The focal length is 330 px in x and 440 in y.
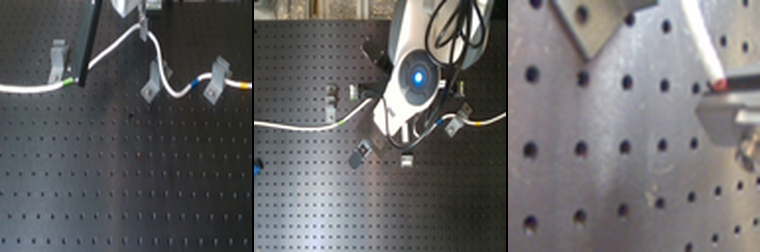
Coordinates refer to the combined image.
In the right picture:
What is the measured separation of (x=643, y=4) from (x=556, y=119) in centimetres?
5.7

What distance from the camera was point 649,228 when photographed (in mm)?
182

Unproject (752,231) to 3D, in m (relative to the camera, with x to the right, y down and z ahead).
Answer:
(0.093, 0.064, 0.244)

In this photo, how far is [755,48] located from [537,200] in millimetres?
175

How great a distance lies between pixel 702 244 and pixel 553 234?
10.5 centimetres

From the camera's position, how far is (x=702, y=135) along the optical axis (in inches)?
7.96

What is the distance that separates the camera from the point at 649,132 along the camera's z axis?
0.583ft

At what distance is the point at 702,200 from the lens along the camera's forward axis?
20.6 centimetres

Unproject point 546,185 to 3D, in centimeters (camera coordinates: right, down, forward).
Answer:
(-4.0, 2.0, 14.5)

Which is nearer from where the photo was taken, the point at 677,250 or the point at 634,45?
the point at 634,45

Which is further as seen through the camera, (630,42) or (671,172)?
(671,172)

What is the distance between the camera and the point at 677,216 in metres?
0.19

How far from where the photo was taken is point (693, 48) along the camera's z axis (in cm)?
19.3

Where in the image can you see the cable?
(689, 20)

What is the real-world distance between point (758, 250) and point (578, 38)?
198mm

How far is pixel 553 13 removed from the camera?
0.464ft

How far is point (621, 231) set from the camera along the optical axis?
17.1 centimetres

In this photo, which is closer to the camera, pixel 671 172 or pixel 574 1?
pixel 574 1
